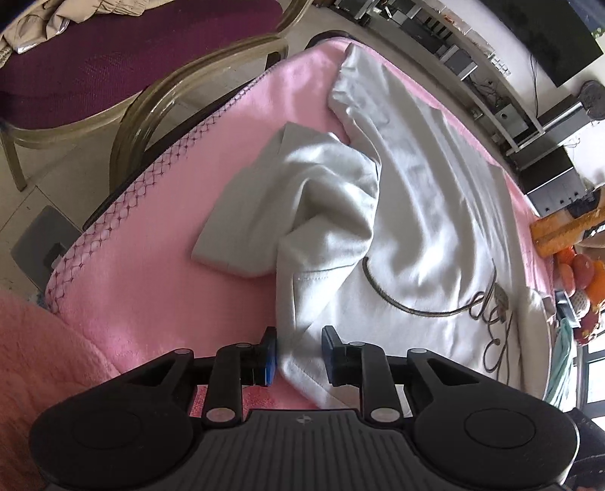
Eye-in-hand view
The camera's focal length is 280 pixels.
### How far from the camera would you say the point at x=317, y=146 is?
[A] 9.2 cm
[B] 38.4 cm
[C] 78.4 cm
[D] 18.8 cm
D

### As seen in the photo, which lies farther from the camera: the maroon seat near x=125, y=60 or the point at x=348, y=79?
[A] the maroon seat near x=125, y=60
[B] the point at x=348, y=79
B

### How far off is the white T-shirt near x=408, y=227 from whoever took this picture?
[A] 11.7 cm
[B] 23.0 cm
[C] 6.0 cm
B

### Camera-wise, the pink blanket near x=151, y=302 or the point at x=481, y=114, which is closer?
[A] the point at x=481, y=114
[B] the pink blanket near x=151, y=302
B

### Checking: how far is the point at x=103, y=327 from my camera right now?
[A] 7.3 cm
[B] 2.9 cm
[C] 4.6 cm
[D] 11.6 cm
D

